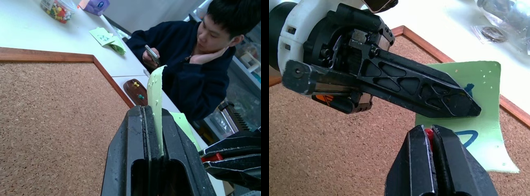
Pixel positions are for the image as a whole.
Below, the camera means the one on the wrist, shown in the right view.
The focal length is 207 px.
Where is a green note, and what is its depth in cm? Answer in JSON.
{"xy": [481, 116], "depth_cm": 12.2}
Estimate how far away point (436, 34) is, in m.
0.330
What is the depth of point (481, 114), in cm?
12.2
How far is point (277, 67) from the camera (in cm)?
12.6
